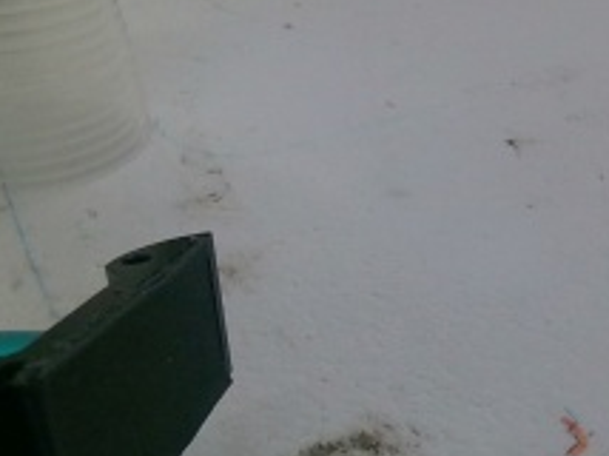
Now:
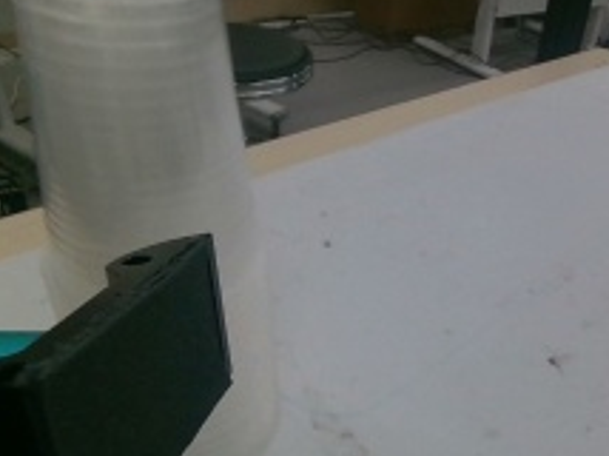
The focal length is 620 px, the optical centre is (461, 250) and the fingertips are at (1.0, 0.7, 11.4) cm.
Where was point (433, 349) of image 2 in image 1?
[364, 116]
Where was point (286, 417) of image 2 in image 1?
[153, 148]
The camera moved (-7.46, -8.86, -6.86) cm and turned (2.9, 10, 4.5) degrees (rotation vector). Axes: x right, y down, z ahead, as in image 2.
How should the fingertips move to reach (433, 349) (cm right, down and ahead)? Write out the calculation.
In image 1: (364, 116)
Lens distortion: small
With the camera's turn undone = (364, 116) rotated by (-2.9, -10, -4.5) degrees = (241, 156)
Shift in y = 156 − 349 = -193 px
Pixels from centre = 156 − 250 = -94 px
Depth = (focal length × move down − pixels from centre × move ahead) ÷ shift = (620 × (-8.86) − (-94) × (-6.86)) ÷ (-193) = (-5493.2 − 644.84) ÷ (-193) = -6138.04 ÷ (-193) = 31.8 cm
Right of the camera = (x − centre x) × depth ÷ focal length = (433 − 461) × 31.8 ÷ 620 = -1.4 cm
Down from the camera = (y − centre y) × depth ÷ focal length = (349 − 250) × 31.8 ÷ 620 = 5.1 cm
From the fingertips = (right, down, depth) − fingertips = (-1.4, 5.1, 31.8) − (1.0, 0.7, 11.4) = (-2.4, 4.4, 20.4) cm
Between the fingers? no
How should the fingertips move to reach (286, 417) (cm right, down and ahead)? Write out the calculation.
In image 1: (153, 148)
Lens distortion: small
With the camera's turn undone = (153, 148) rotated by (-2.9, -10, -4.5) degrees = (-1, 202)
Shift in x = -1 − 286 = -287 px
Pixels from centre = -1 − 461 = -462 px
Depth = (focal length × move right − pixels from centre × move ahead) ÷ shift = (620 × (-7.46) − (-462) × (-6.86)) ÷ (-287) = (-4625.2 − 3169.32) ÷ (-287) = -7794.52 ÷ (-287) = 27.2 cm
Right of the camera = (x − centre x) × depth ÷ focal length = (286 − 461) × 27.2 ÷ 620 = -7.7 cm
Down from the camera = (y − centre y) × depth ÷ focal length = (417 − 250) × 27.2 ÷ 620 = 7.3 cm
From the fingertips = (right, down, depth) − fingertips = (-7.7, 7.3, 27.2) − (1.0, 0.7, 11.4) = (-8.7, 6.6, 15.8) cm
Between the fingers? no
